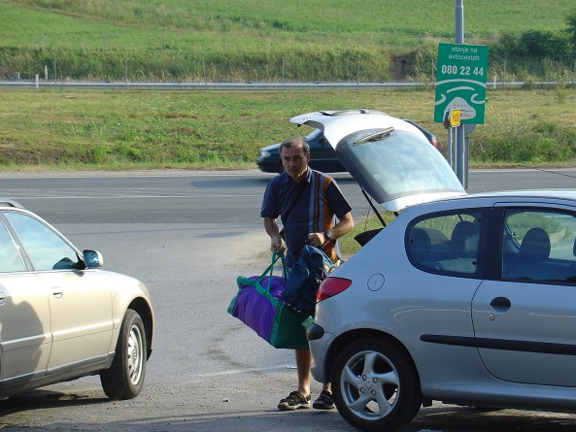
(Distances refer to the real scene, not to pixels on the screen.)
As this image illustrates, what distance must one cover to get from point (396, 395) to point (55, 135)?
64.9 m

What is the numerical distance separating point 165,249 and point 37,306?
20.3 metres

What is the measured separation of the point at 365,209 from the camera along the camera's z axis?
45159mm

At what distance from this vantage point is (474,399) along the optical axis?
12822 mm

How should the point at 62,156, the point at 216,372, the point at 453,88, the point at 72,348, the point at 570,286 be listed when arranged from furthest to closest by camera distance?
1. the point at 62,156
2. the point at 453,88
3. the point at 216,372
4. the point at 72,348
5. the point at 570,286

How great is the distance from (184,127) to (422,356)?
66.8 m

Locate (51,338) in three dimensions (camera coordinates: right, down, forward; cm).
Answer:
(-152, 79, 1401)

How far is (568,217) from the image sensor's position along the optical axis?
12.7 meters

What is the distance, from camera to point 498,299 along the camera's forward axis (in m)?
12.6

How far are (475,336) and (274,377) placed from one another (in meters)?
5.13

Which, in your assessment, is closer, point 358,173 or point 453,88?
point 358,173

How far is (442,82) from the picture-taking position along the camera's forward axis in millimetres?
29065

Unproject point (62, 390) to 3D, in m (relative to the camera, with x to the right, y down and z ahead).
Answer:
(-1.77, 1.37, 17.11)

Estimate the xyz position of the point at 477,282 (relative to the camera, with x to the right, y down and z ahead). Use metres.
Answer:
(1.12, 0.39, 12.83)

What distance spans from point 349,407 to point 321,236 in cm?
170

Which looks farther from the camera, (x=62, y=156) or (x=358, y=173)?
(x=62, y=156)

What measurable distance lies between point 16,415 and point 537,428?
3725 millimetres

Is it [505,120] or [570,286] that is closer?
[570,286]

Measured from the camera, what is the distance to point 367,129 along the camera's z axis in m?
15.3

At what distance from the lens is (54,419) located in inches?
573

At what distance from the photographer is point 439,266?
1323 centimetres

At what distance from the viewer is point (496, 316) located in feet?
41.1

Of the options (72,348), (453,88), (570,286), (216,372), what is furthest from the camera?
(453,88)
